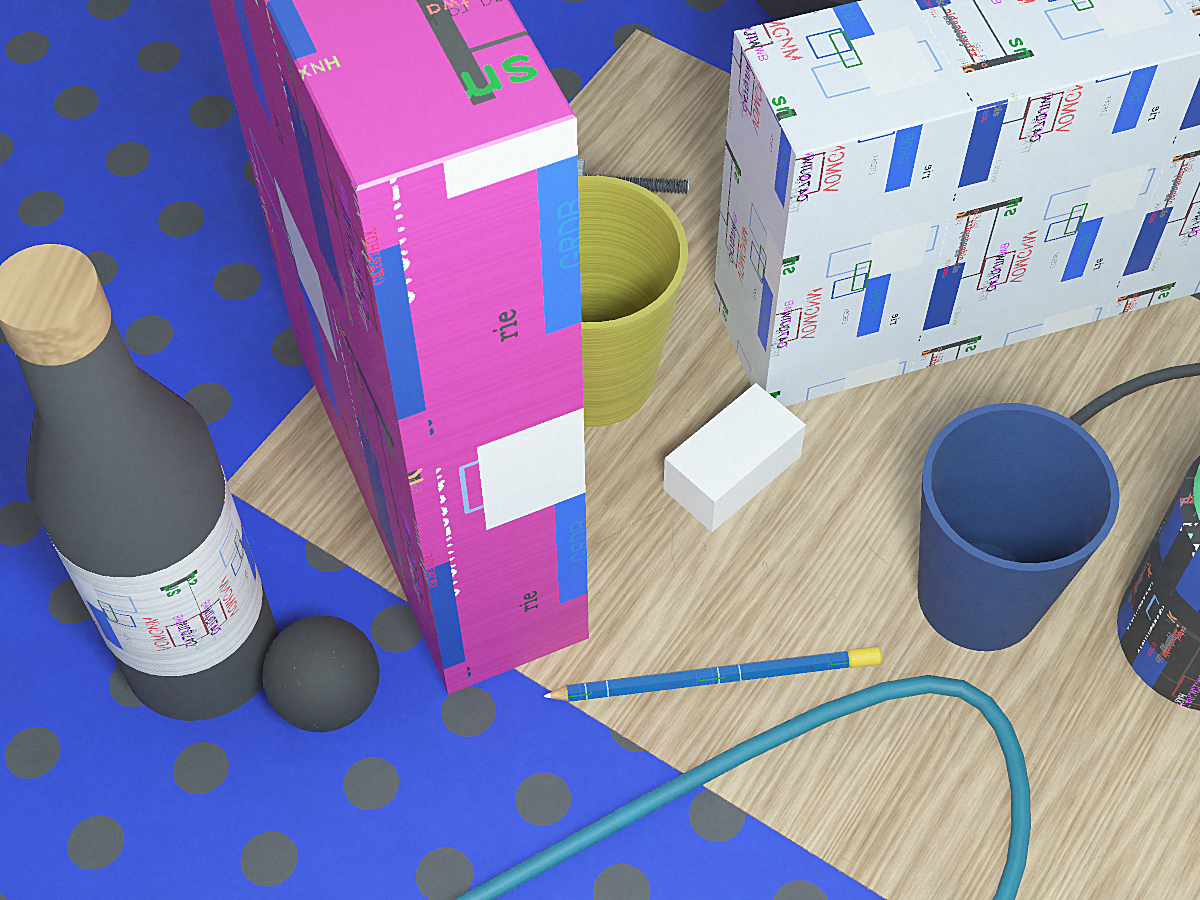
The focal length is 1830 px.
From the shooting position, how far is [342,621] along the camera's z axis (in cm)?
67.3

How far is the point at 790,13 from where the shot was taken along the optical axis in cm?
86.3

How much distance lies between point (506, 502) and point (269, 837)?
0.553 feet

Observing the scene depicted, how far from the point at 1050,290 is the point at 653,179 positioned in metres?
0.180

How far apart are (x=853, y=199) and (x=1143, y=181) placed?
0.129m

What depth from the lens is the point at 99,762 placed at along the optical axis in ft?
2.234

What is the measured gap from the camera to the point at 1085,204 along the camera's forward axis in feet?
2.311

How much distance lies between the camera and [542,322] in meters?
0.521

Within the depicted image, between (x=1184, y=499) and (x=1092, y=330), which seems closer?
(x=1184, y=499)

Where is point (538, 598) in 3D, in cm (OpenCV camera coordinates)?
(-2.2, 5.3, 65.9)

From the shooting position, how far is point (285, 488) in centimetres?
74.2

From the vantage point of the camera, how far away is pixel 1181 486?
627 millimetres

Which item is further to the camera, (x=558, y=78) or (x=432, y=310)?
(x=558, y=78)

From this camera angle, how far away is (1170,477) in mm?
742

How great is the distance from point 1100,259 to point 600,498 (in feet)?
0.736

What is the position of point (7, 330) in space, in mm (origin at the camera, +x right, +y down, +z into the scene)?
(-164, -33, 506)

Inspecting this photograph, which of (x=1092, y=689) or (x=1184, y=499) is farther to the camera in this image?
(x=1092, y=689)
